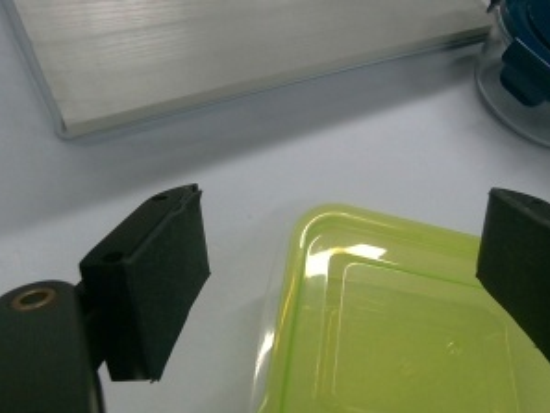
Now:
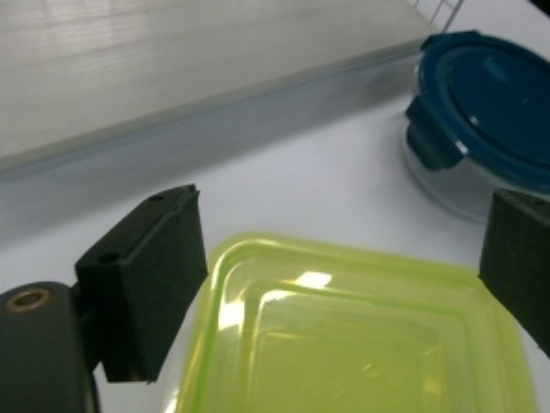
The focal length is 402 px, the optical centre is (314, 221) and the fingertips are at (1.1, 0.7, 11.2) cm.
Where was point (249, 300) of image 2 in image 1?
[329, 274]
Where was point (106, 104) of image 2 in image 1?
[180, 75]
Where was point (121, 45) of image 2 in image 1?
[190, 19]
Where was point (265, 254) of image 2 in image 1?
[343, 226]
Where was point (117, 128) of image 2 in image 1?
[191, 99]
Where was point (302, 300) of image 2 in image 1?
[377, 276]
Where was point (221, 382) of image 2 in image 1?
[307, 355]
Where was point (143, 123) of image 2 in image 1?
[215, 95]
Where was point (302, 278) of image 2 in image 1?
[376, 252]
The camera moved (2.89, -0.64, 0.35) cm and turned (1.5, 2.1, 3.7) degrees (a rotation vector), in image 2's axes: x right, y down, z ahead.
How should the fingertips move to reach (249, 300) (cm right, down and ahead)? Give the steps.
Same point in image 1: (329, 274)
Lens distortion: small
With the camera's turn undone = (329, 274) rotated by (-1.5, -2.1, -3.7) degrees = (318, 284)
Disparity in x = 318 - 249 = 69 px
Pixels from centre = 318 - 314 = 4 px
Depth = (focal length · move right - pixels from centre · move ahead) / disparity = (402 · 2.89 - 4 · 0.35) / 69 = (1161.78 - 1.4) / 69 = 1160.38 / 69 = 16.8 cm
Right of the camera = (x - centre x) · depth / focal length = (249 - 314) · 16.8 / 402 = -2.7 cm
Down from the camera = (y - centre y) · depth / focal length = (300 - 221) · 16.8 / 402 = 3.3 cm
From the fingertips = (right, down, depth) - fingertips = (-2.7, 3.3, 16.8) - (1.1, 0.7, 11.2) = (-3.8, 2.6, 5.6) cm
Would closing now pinch that exact spot? no
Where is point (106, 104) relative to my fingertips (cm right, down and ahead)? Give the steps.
Same point in image 1: (180, 75)
Lens distortion: small
With the camera's turn undone = (180, 75) rotated by (-1.5, -2.1, -3.7) degrees = (156, 94)
Disparity in x = 156 - 106 = 50 px
Pixels from centre = 156 - 314 = -158 px
Depth = (focal length · move right - pixels from centre · move ahead) / disparity = (402 · 2.89 - (-158) · 0.35) / 50 = (1161.78 - (-55.3)) / 50 = 1217.08 / 50 = 24.3 cm
Right of the camera = (x - centre x) · depth / focal length = (106 - 314) · 24.3 / 402 = -12.6 cm
Down from the camera = (y - centre y) · depth / focal length = (104 - 221) · 24.3 / 402 = -7.1 cm
From the fingertips = (right, down, depth) - fingertips = (-12.6, -7.1, 24.3) - (1.1, 0.7, 11.2) = (-13.7, -7.8, 13.1) cm
Would closing now pinch that exact spot? no
